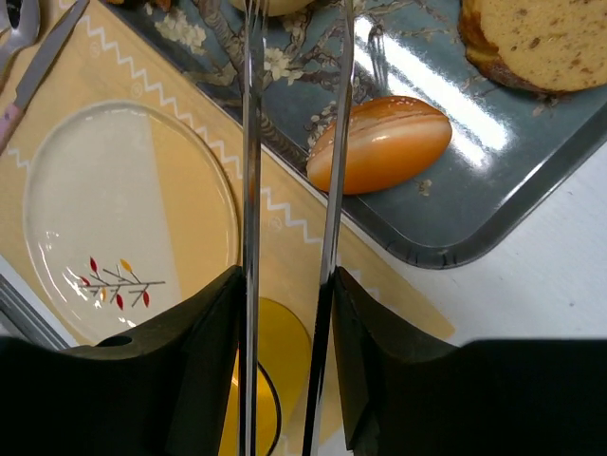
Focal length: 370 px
How far is it from the spot at <45, 139> over to the spot at <514, 287>, in inches? Digits only. -> 14.8
Of the spot at <175, 245> and the small solid orange bun, is the latter farther from the camera? If something is missing from the image, reply "not visible". -> no
